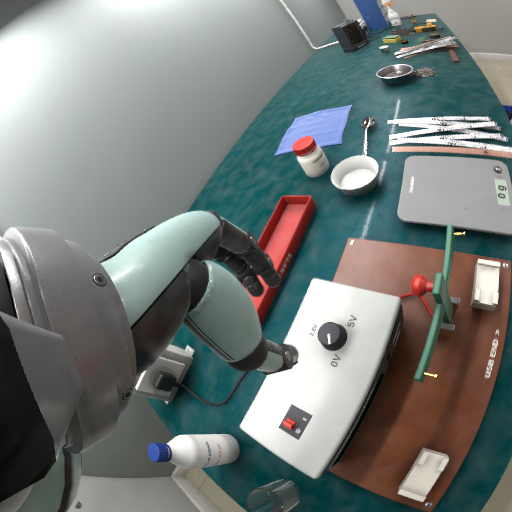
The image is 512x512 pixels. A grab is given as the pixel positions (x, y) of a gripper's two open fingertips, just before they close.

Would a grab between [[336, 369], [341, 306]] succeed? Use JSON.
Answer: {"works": true}

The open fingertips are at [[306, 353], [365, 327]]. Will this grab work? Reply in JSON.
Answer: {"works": true}

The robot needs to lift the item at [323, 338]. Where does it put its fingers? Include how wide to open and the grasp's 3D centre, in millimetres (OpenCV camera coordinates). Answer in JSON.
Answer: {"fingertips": [[319, 355], [348, 319]], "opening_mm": 50, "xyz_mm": [85, 89, 242]}

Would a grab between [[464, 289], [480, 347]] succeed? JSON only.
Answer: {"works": false, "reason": "slips"}

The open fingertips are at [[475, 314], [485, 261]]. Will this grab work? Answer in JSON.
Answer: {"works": true}

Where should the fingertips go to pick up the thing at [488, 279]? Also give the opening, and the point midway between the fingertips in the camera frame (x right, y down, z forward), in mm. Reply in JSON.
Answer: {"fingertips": [[466, 283], [502, 290]], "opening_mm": 58, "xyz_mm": [304, 41, 213]}

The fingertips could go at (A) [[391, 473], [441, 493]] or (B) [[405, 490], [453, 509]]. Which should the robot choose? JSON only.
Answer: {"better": "A", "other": "finger_hits_object"}

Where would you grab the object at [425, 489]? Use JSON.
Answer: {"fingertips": [[403, 466], [443, 478]]}

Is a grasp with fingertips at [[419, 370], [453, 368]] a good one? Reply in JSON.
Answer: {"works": false, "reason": "finger_hits_object"}

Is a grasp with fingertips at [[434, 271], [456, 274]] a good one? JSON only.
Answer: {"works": true}

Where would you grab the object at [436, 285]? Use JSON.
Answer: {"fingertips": [[421, 295], [456, 299]]}

